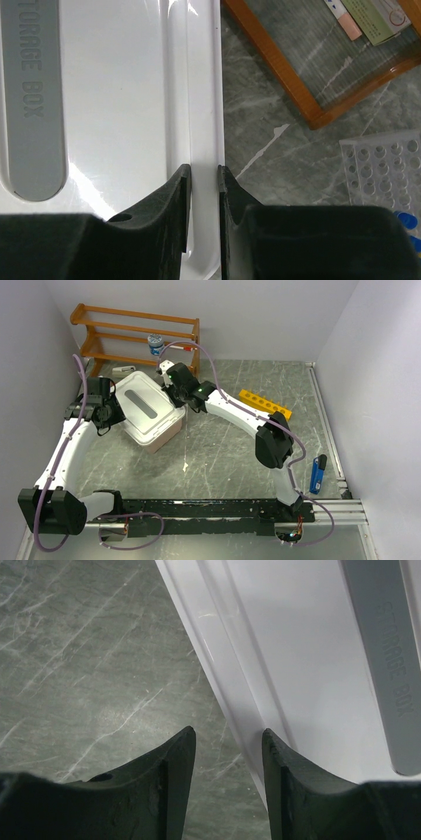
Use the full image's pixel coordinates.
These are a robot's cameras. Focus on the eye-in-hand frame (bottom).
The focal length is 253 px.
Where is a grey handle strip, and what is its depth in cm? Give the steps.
Pixel: (389, 665)
Endpoints: (370, 669), (418, 658)
Apparent size = sqrt((418 - 370)^2 + (669 - 658)^2) = 49 px
True size: about 3.1 cm
Distance from the camera = focal length * true size / apparent size = 253 * 3.1 / 49 = 16.0 cm
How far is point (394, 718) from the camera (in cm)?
16.1
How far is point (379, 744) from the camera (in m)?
0.17
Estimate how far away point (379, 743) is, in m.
0.17
